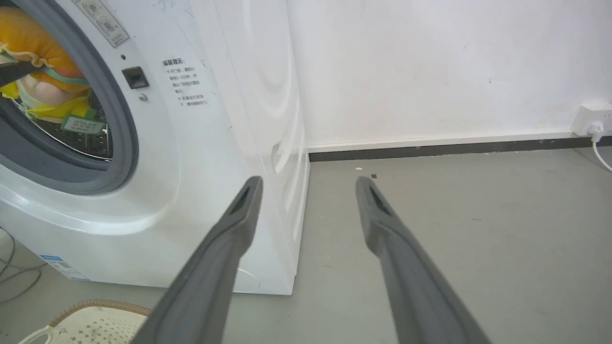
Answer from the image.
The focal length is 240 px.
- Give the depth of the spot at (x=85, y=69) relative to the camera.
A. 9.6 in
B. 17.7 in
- A. 9.6 in
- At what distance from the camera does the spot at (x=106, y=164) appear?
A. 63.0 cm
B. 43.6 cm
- B. 43.6 cm
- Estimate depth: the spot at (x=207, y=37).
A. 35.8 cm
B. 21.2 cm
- B. 21.2 cm
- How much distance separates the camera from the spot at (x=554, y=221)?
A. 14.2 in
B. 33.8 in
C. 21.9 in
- C. 21.9 in
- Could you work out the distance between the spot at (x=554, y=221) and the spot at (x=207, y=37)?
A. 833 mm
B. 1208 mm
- A. 833 mm
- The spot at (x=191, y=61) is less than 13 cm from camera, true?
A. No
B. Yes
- A. No
